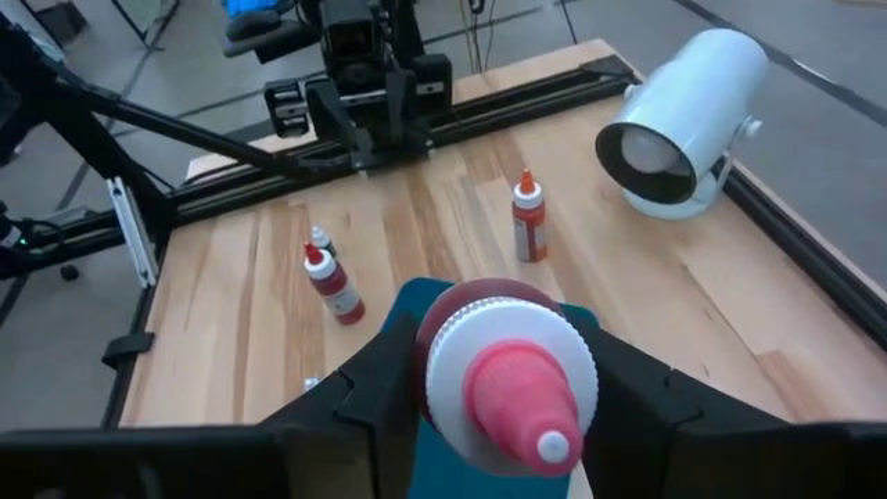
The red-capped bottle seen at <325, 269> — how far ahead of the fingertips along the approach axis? about 31.3 centimetres
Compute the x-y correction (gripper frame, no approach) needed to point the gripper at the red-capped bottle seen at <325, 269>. left: 13.0 centimetres, down: 11.6 centimetres
